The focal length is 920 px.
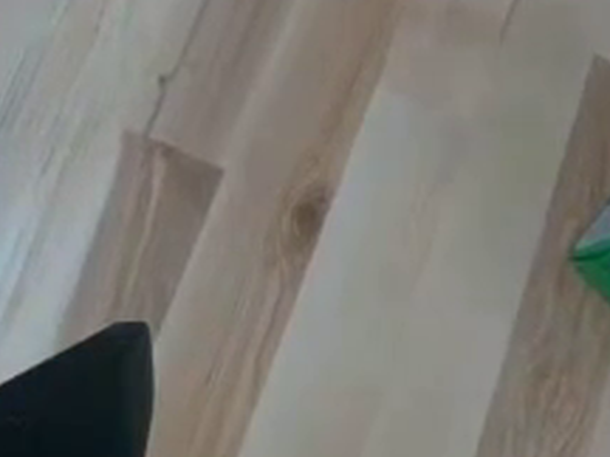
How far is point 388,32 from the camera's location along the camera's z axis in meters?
0.384

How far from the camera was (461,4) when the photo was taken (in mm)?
396

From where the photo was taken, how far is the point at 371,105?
376 millimetres

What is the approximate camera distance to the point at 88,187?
1.117 ft

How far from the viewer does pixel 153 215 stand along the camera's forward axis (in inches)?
13.57

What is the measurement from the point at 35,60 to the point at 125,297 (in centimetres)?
9.5

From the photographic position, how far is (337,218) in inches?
14.30

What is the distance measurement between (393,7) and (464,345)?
0.476ft

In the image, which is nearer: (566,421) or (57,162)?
(57,162)

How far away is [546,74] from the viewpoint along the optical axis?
1.311ft

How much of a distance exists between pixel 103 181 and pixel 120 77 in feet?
0.137

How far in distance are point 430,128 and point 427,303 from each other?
73 mm

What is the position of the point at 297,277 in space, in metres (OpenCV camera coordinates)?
(-0.003, 0.019, 0.355)

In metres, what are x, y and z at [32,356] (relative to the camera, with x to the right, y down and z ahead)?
(-0.096, 0.045, 0.325)

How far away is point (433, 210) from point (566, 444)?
10.9 cm

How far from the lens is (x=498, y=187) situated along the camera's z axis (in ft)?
1.260

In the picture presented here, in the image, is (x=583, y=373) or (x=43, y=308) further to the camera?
(x=583, y=373)

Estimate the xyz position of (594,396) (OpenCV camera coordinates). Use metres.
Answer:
(0.120, 0.069, 0.377)

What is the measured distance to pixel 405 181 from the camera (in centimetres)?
37.3

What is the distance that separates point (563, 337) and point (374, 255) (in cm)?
8.8
